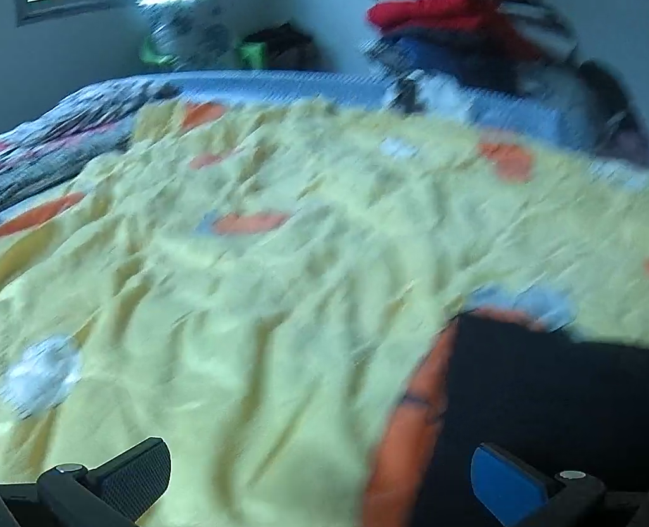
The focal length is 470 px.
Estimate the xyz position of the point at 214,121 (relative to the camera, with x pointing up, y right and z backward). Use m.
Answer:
(0.223, -0.168, -0.697)

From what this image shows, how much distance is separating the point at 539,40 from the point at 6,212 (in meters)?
2.036

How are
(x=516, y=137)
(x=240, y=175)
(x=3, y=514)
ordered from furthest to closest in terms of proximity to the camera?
(x=516, y=137)
(x=240, y=175)
(x=3, y=514)

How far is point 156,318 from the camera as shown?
0.986ft

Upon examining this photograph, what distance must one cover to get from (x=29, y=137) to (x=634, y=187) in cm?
116.6

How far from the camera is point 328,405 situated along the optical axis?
0.780ft

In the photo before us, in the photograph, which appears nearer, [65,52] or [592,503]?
[592,503]

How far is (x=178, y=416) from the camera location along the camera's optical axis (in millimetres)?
229

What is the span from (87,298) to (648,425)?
1.231ft

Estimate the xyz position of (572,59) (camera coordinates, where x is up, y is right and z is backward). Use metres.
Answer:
(1.006, 1.147, -1.857)

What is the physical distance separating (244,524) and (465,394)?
0.419 ft

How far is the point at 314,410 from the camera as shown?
0.773 ft

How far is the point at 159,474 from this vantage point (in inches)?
4.61

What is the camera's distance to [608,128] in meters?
1.820

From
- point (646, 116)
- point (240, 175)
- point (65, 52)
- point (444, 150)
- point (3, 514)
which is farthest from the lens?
point (646, 116)

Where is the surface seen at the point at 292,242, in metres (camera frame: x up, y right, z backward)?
(0.017, -0.026, -0.384)

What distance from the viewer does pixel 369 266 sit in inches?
14.18

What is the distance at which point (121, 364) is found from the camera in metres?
0.262

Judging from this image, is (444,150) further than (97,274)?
Yes

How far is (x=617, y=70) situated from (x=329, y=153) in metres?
2.168

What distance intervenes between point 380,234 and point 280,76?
911mm

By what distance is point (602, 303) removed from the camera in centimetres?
32.2

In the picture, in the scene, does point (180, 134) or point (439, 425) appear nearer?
point (439, 425)
